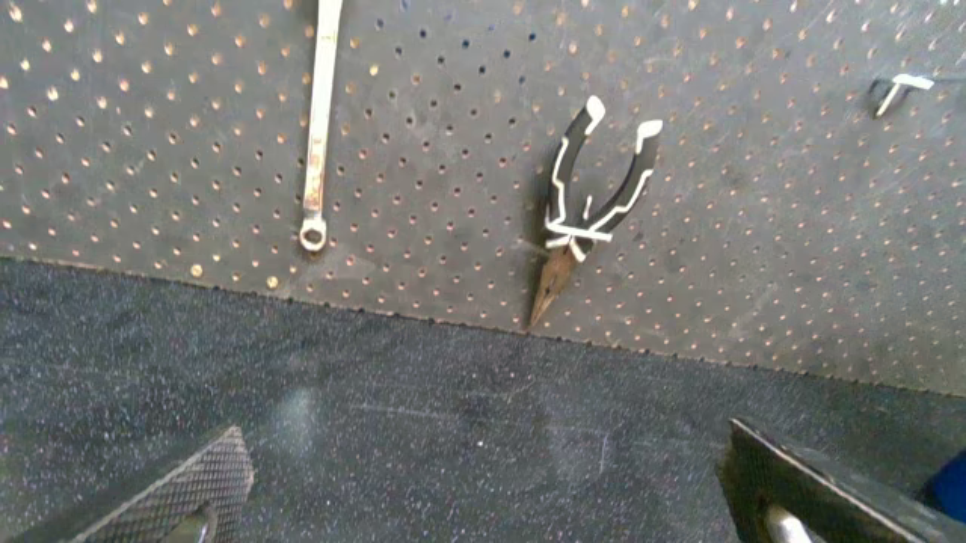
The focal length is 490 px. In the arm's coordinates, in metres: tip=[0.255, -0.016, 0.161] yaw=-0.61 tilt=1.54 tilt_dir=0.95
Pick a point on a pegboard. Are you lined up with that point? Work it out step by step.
Pegboard: at (785, 227)
Spot straight below the gripper: below the picture
Gap right in the picture ≈ 0.225 m
Gap up in the picture ≈ 0.278 m
Picture right, in the arm's axes = (cos(yaw), sin(yaw)) = (cos(-0.61), sin(-0.61)) = (0.820, -0.573)
Picture up, in the arm's axes = (-sin(yaw), cos(yaw)) = (0.573, 0.820)
Move = gap right * picture right + gap up * picture up = 0.225 * (0.820, -0.573) + 0.278 * (0.573, 0.820) = (0.344, 0.099) m
New position = tip + move = (0.255, -0.016) + (0.344, 0.099) = (0.599, 0.083) m
Length of the move = sqrt(0.344^2 + 0.099^2) = 0.358 m
Lined up (within 0.02 m)? 0.358 >= 0.02, so no
